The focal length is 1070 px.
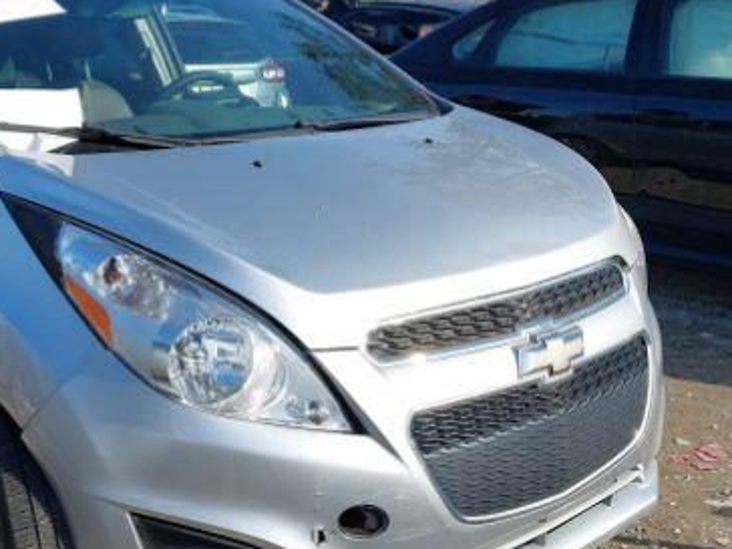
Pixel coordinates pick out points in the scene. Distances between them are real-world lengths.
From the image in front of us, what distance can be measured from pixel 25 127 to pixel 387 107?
3.78 ft

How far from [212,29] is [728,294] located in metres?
3.19

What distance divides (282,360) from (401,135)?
1105 millimetres

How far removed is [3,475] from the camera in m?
2.17

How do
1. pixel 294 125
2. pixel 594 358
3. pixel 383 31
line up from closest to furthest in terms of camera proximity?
pixel 594 358 → pixel 294 125 → pixel 383 31

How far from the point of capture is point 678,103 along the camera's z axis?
507 cm

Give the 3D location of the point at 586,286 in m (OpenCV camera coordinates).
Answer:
(0.50, 0.03, 2.47)

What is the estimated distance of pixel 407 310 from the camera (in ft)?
6.90

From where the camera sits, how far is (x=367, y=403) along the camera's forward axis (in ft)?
6.64

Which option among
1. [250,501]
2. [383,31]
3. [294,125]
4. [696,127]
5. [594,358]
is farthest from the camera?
[383,31]

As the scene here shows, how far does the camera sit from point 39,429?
2080mm

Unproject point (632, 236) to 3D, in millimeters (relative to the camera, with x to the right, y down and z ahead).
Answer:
(672, -94, 2791)

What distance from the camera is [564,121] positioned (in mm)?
5432

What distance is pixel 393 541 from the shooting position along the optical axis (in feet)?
6.77

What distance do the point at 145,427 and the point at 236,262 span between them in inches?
14.4

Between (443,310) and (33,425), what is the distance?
0.86 m

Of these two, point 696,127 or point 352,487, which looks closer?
point 352,487

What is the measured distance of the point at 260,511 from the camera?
1.99 metres

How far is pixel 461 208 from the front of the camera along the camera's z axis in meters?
2.47

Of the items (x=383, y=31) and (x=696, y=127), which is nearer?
(x=696, y=127)

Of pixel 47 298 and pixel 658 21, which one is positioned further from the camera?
pixel 658 21

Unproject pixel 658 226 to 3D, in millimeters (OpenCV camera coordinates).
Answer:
(1364, -221, 5172)

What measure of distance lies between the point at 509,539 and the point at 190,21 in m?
1.92
